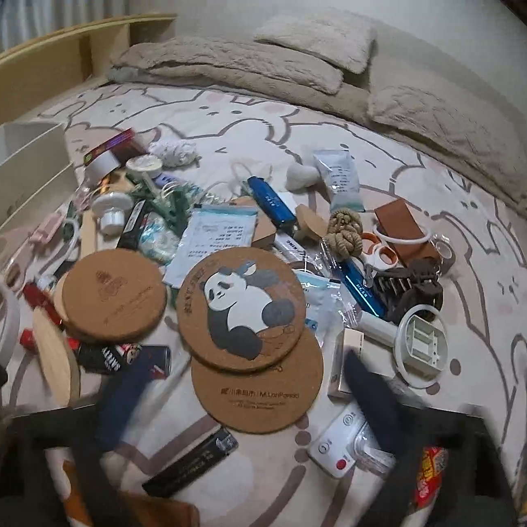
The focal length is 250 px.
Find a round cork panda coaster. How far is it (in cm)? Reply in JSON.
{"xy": [240, 304], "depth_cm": 18.6}
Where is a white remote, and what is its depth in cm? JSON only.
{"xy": [331, 452], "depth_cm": 14.9}
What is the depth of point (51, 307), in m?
0.19
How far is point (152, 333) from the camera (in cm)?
19.8
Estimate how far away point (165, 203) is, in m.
0.27
